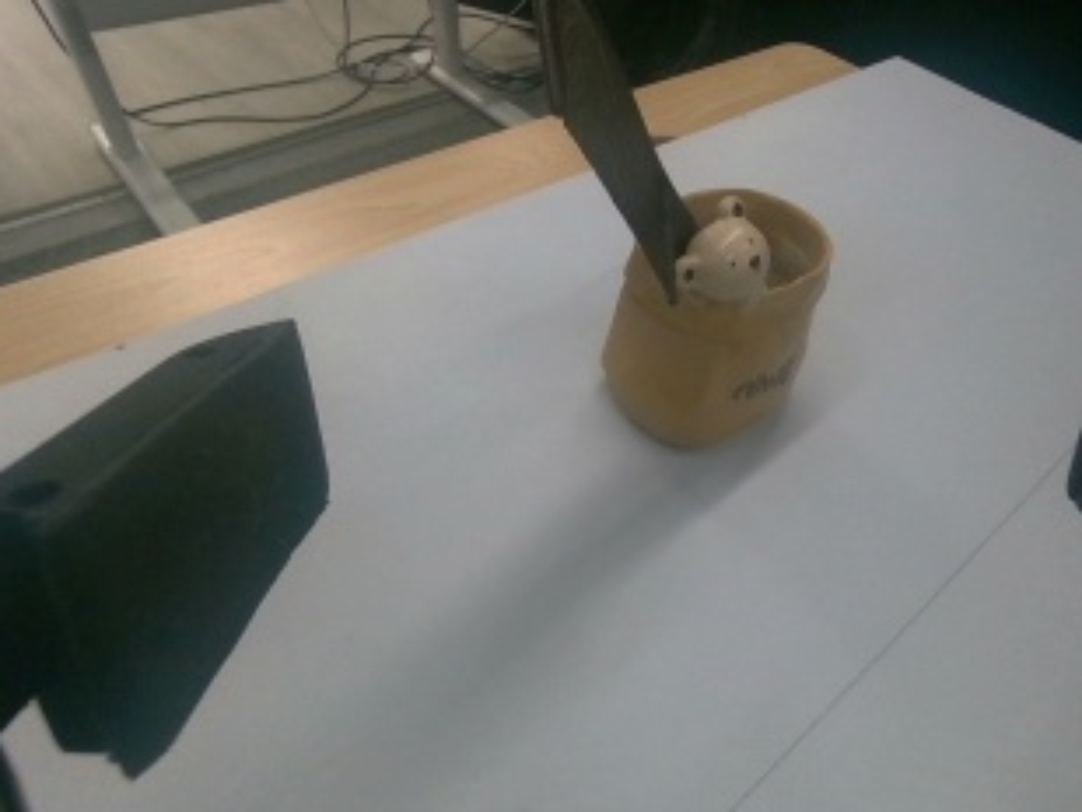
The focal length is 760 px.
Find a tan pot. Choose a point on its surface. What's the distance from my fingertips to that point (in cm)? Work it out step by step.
Where the fingertips would meet: at (681, 387), depth ≈ 10.8 cm
Tan pot: at (702, 358), depth ≈ 27.9 cm
Forward = object depth - fingertip depth = 27.9 - 10.8 = 17.1 cm
Right of the fingertips ≈ 1.5 cm
Down from the fingertips ≈ -1.8 cm
Distance = √(forward² + right² + down²) = √(17.1² + 1.5² + (-1.8)²) = 17.3 cm
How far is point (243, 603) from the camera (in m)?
0.074
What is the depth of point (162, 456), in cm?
6.3
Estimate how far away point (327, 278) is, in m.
0.365
